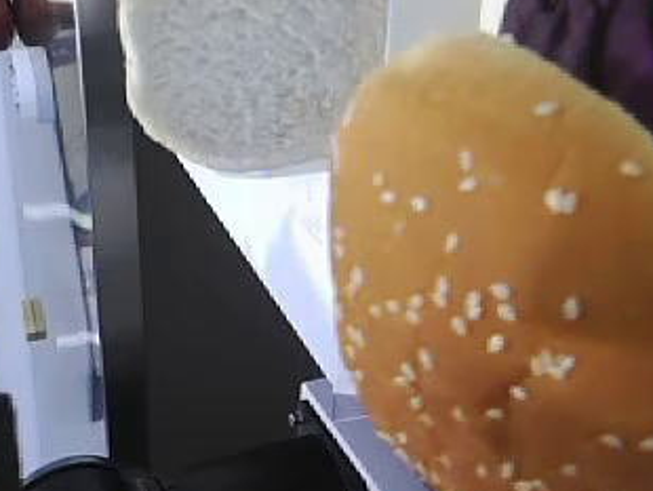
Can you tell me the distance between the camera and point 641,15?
0.514 feet

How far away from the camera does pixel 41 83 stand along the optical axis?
1.100m

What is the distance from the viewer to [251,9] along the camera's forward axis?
0.297m

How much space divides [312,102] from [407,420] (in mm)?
167

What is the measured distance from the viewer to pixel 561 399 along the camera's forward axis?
135 millimetres

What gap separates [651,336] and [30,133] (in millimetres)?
1302

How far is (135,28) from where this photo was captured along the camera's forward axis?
29.4cm

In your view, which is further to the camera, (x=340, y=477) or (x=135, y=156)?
(x=135, y=156)

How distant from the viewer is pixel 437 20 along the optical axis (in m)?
0.274

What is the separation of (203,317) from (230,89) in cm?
60.9

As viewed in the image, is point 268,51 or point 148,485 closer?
point 268,51

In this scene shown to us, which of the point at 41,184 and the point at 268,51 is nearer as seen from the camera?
the point at 268,51

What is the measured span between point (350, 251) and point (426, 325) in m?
0.021

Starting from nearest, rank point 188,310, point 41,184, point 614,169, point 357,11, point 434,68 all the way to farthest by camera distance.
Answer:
point 614,169, point 434,68, point 357,11, point 188,310, point 41,184

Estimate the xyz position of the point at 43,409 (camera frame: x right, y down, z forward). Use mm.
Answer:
(-452, 261, 1696)

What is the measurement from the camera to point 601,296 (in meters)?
0.128

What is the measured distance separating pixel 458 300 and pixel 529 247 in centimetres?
1.4

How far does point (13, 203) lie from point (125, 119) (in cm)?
81.2

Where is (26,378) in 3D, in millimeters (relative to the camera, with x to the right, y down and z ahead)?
(-474, 208, 1676)

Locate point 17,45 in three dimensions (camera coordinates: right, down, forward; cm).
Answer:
(-35.4, -23.1, 119.5)

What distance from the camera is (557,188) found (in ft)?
0.425

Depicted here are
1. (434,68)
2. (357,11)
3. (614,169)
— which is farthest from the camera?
(357,11)

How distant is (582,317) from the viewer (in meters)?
0.129
